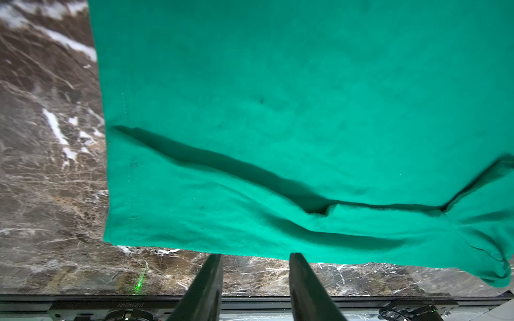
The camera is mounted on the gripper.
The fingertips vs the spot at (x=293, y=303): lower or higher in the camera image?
higher
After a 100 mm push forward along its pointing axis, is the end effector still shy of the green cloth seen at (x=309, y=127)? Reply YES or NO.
NO
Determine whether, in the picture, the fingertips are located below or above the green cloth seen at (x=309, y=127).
below
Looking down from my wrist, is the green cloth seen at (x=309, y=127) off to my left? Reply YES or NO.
NO
